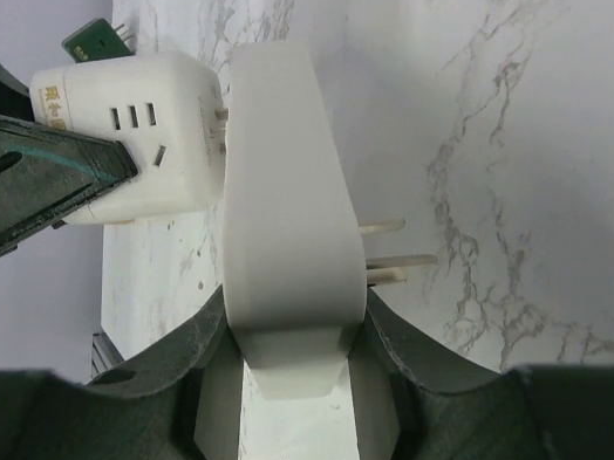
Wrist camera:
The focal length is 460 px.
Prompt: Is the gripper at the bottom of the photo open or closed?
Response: It is closed around a white object.

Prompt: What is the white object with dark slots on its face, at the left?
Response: a plug adapter

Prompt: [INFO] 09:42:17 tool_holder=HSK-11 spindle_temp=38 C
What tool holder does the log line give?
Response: HSK-11

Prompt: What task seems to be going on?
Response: Two white electrical pieces seem to be getting plugged together or pulled apart.

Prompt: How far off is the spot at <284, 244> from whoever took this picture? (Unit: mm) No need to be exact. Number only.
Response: 97

